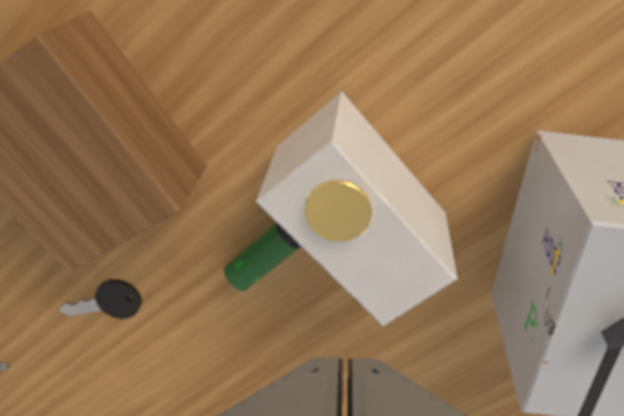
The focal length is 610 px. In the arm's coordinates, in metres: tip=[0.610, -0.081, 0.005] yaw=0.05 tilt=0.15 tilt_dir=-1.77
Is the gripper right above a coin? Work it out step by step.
Coin: pixel (338, 211)
Spot straight below the gripper: (360, 178)
Error right in the picture ≈ -0.006 m
Error up in the picture ≈ -0.010 m
Picture right, in the arm's axes = (cos(yaw), sin(yaw)) = (cos(0.05), sin(0.05)) = (0.999, 0.050)
Picture up, in the arm's axes = (-sin(yaw), cos(yaw)) = (-0.050, 0.999)
Move = error right · picture right + error up · picture up = -0.006 · (0.999, 0.050) + (-0.010) · (-0.050, 0.999) = (-0.005, -0.010) m
New position = tip + move = (0.610, -0.081) + (-0.005, -0.010) = (0.605, -0.091) m
Length of the move = √((-0.005)² + (-0.010)²) = 0.011 m
Lined up (within 0.02 m)? 0.011 < 0.02, so yes
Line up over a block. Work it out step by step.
Block: pixel (72, 142)
Spot straight below the gripper: (360, 178)
Error right in the picture ≈ -0.094 m
Error up in the picture ≈ 0.005 m
Picture right, in the arm's axes = (cos(yaw), sin(yaw)) = (cos(0.05), sin(0.05)) = (0.999, 0.050)
Picture up, in the arm's axes = (-sin(yaw), cos(yaw)) = (-0.050, 0.999)
Move = error right · picture right + error up · picture up = -0.094 · (0.999, 0.050) + 0.005 · (-0.050, 0.999) = (-0.094, 0.000) m
New position = tip + move = (0.610, -0.081) + (-0.094, 0.000) = (0.516, -0.081) m
Length of the move = √((-0.094)² + 0.000²) = 0.094 m
Lined up to begin with (within 0.02 m)? 0.094 ≥ 0.02, so no
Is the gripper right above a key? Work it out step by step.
Key: pixel (109, 301)
Spot straight below the gripper: (360, 178)
Error right in the picture ≈ -0.113 m
Error up in the picture ≈ -0.086 m
Picture right, in the arm's axes = (cos(yaw), sin(yaw)) = (cos(0.05), sin(0.05)) = (0.999, 0.050)
Picture up, in the arm's axes = (-sin(yaw), cos(yaw)) = (-0.050, 0.999)
Move = error right · picture right + error up · picture up = -0.113 · (0.999, 0.050) + (-0.086) · (-0.050, 0.999) = (-0.109, -0.092) m
New position = tip + move = (0.610, -0.081) + (-0.109, -0.092) = (0.501, -0.173) m
Length of the move = √((-0.109)² + (-0.092)²) = 0.143 m
Lined up (within 0.02 m)? 0.143 ≥ 0.02, so no
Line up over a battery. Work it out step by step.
Battery: pixel (260, 257)
Spot straight below the gripper: (360, 178)
Error right in the picture ≈ -0.041 m
Error up in the picture ≈ -0.053 m
Picture right, in the arm's axes = (cos(yaw), sin(yaw)) = (cos(0.05), sin(0.05)) = (0.999, 0.050)
Picture up, in the arm's axes = (-sin(yaw), cos(yaw)) = (-0.050, 0.999)
Move = error right · picture right + error up · picture up = -0.041 · (0.999, 0.050) + (-0.053) · (-0.050, 0.999) = (-0.038, -0.055) m
New position = tip + move = (0.610, -0.081) + (-0.038, -0.055) = (0.572, -0.136) m
Length of the move = √((-0.038)² + (-0.055)²) = 0.067 m
Lined up to begin with (within 0.02 m)? 0.067 ≥ 0.02, so no
